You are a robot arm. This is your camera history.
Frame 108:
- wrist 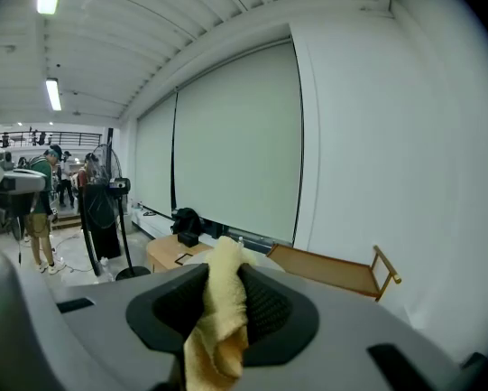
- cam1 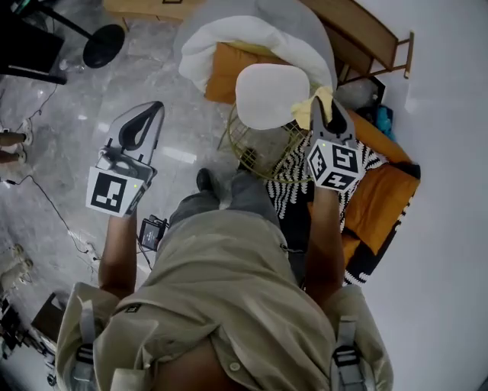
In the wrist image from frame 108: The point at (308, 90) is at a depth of 79.0 centimetres.
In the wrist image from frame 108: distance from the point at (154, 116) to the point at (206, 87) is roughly 143.2 centimetres
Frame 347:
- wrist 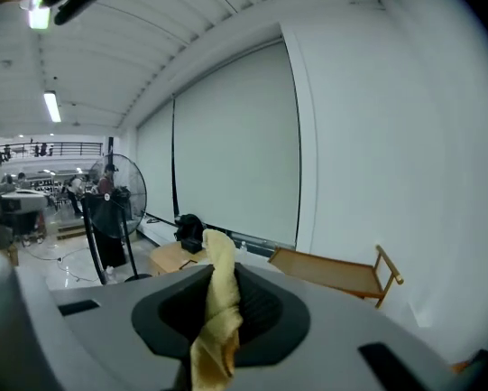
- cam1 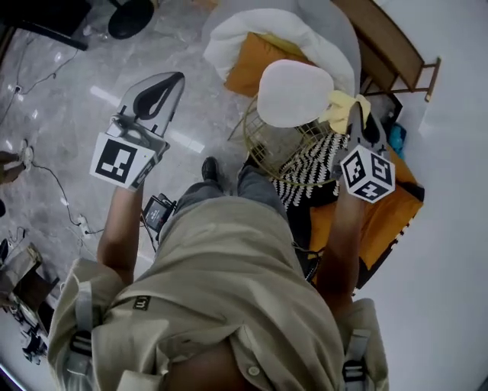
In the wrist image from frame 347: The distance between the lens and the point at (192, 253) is 121.9 centimetres.
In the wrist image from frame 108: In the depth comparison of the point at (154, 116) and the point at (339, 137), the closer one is the point at (339, 137).
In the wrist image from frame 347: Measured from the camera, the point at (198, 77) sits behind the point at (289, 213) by 31.8 centimetres.
